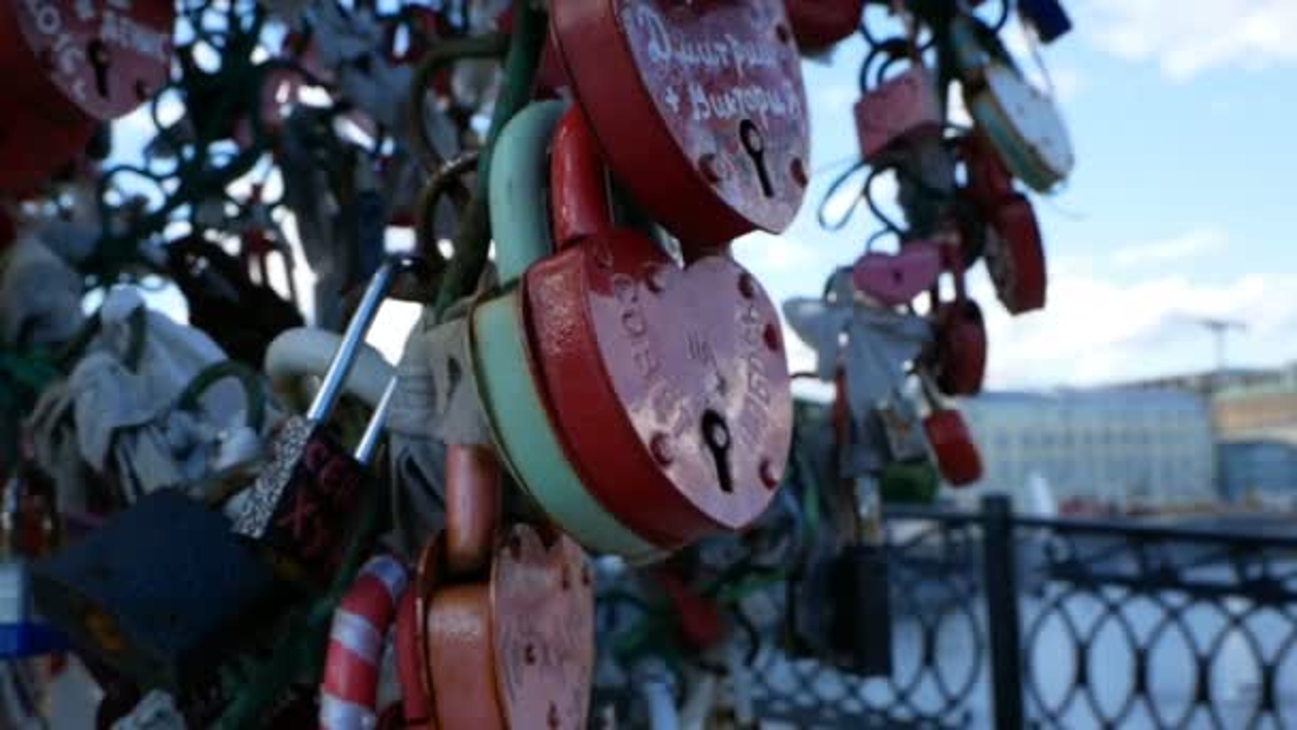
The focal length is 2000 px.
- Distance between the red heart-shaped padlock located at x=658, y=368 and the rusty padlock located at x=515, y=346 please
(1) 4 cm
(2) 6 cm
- (1) 4 cm
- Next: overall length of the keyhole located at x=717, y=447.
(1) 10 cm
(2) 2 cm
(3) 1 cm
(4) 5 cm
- (2) 2 cm
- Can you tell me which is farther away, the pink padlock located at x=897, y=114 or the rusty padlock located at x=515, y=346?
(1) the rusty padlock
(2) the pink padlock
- (2) the pink padlock
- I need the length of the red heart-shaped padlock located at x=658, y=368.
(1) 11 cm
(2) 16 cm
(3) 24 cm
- (1) 11 cm
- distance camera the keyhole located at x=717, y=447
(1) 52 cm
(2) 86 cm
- (1) 52 cm
